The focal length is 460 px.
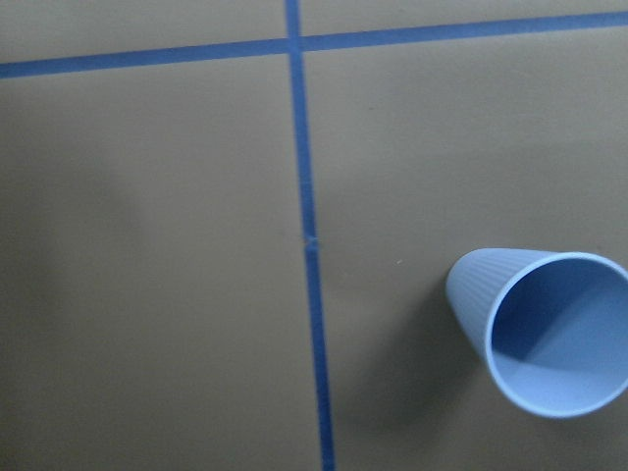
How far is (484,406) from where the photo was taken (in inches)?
13.31

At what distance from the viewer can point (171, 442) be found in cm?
33.4

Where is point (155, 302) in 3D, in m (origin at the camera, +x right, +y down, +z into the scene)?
(-0.113, 0.046, 0.324)

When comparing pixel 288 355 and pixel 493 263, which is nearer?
pixel 493 263

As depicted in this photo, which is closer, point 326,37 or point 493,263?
point 493,263

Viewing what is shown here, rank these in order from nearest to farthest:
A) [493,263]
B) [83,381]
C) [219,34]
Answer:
[493,263], [219,34], [83,381]

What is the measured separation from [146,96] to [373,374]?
0.25m

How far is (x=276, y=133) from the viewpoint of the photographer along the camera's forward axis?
0.31m

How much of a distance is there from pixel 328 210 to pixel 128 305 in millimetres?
157

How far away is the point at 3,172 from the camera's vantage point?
1.022 ft

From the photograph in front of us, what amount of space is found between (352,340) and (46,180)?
0.24 meters

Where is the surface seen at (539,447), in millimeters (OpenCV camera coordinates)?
(169, 158, 342)

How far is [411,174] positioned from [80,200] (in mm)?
230

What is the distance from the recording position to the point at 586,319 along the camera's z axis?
0.26 meters

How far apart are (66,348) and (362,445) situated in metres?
0.23

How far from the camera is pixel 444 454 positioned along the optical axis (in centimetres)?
34.1

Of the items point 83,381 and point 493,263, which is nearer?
point 493,263

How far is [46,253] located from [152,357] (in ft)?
0.34

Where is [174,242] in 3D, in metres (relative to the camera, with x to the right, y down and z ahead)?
(-0.098, 0.003, 0.320)

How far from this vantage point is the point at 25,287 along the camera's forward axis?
32.0cm

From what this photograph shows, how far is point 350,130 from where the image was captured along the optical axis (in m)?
0.32

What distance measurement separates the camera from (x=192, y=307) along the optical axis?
1.065ft

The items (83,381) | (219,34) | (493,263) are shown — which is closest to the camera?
(493,263)
